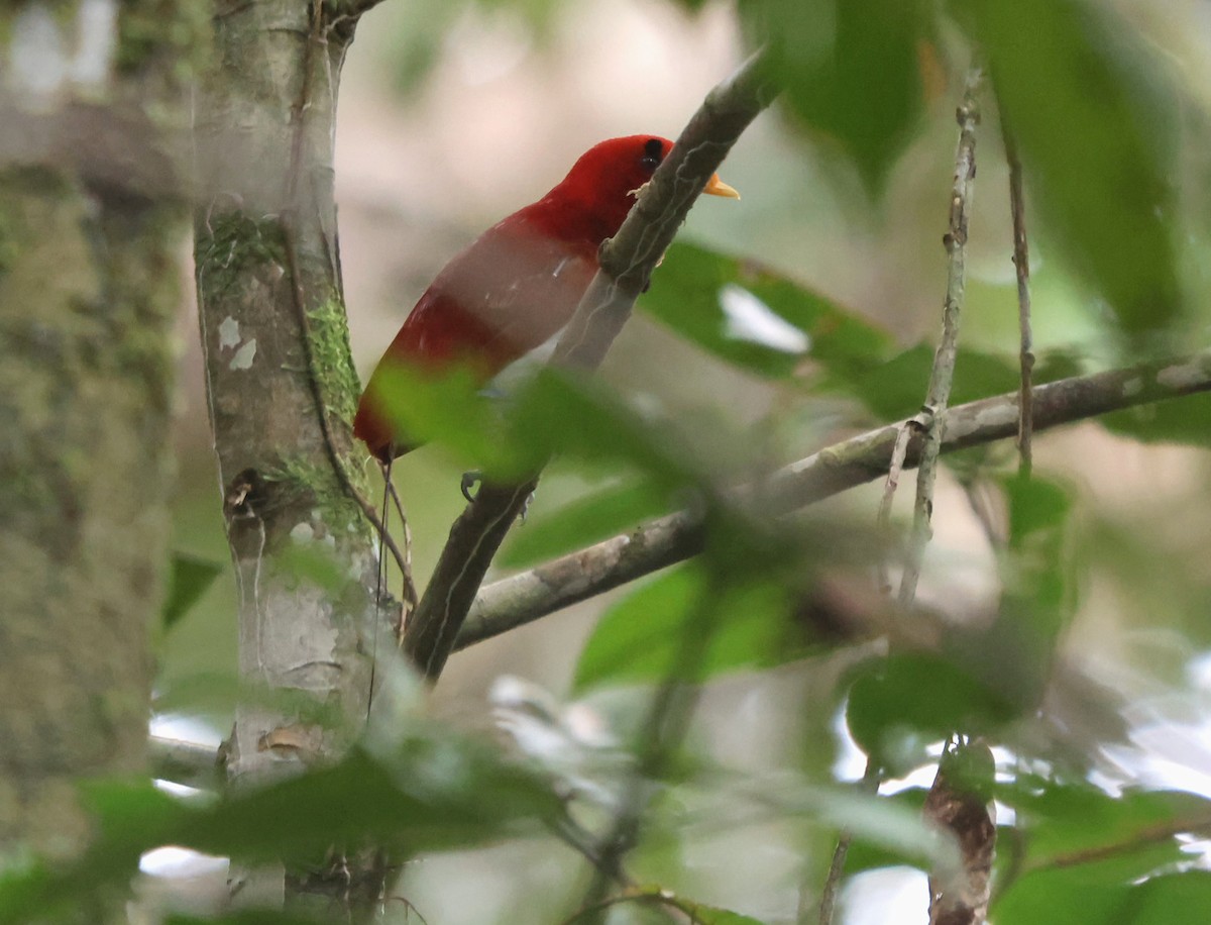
**Before the grasp: does the thin twig located at 587,346 fit within a 0.8 cm grip aperture? (yes/no)**
no

